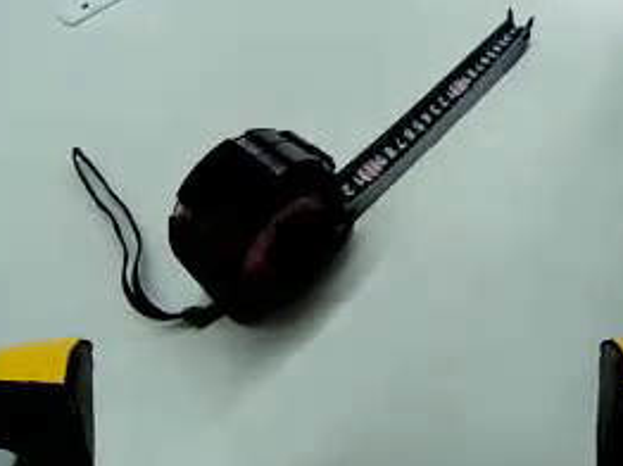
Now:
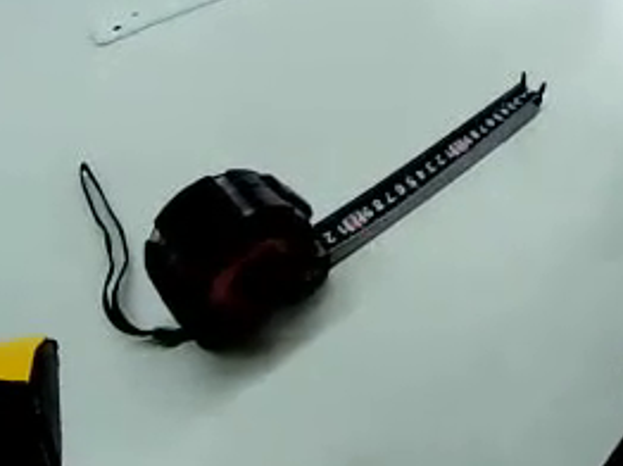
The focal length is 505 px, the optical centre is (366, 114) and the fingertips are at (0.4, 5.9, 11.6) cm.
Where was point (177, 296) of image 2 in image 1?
[208, 270]
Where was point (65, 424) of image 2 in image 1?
[97, 425]
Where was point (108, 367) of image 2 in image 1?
[139, 356]
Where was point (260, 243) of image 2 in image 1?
[292, 202]
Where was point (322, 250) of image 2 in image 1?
[346, 203]
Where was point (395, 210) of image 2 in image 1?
[408, 155]
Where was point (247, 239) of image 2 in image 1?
[279, 199]
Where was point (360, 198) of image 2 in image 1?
[371, 147]
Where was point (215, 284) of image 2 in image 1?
[250, 250]
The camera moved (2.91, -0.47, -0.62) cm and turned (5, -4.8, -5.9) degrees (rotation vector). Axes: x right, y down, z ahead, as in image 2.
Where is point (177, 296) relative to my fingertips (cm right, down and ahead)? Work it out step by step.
Match in image 1: (208, 270)
Lens distortion: too large to triangulate
Depth by eye ~ 21.3 cm
Right of the camera ~ -8.9 cm
Down from the camera ~ 8.5 cm
From the fingertips = (right, down, depth) - fingertips = (-8.9, 8.5, 21.3) - (0.4, 5.9, 11.6) = (-9.3, 2.6, 9.7) cm
Between the fingers? no
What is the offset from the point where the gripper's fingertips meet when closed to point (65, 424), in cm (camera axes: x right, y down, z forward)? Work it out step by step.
Match in image 1: (97, 425)
Lens distortion: too large to triangulate
Depth by eye ~ 19.1 cm
Right of the camera ~ -15.8 cm
Down from the camera ~ 16.2 cm
From the fingertips = (right, down, depth) - fingertips = (-15.8, 16.2, 19.1) - (0.4, 5.9, 11.6) = (-16.2, 10.3, 7.5) cm
Between the fingers? no
